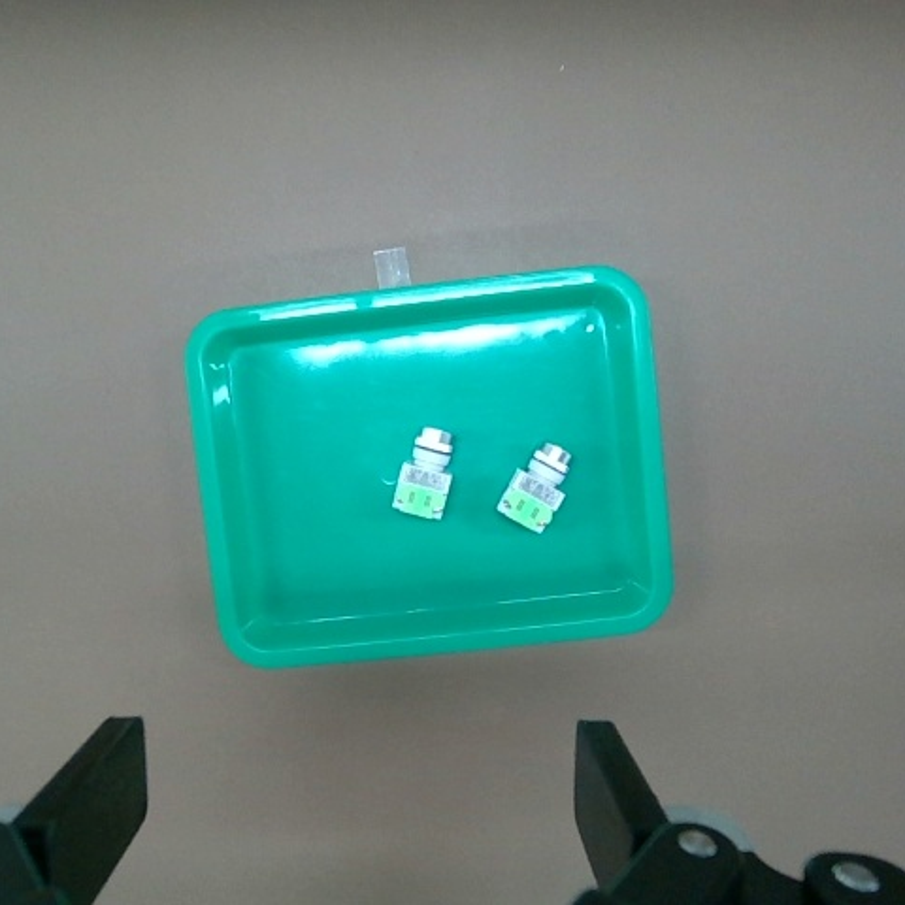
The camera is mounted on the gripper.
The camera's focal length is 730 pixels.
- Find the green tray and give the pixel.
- (291,604)
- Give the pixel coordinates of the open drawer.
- open drawer not visible
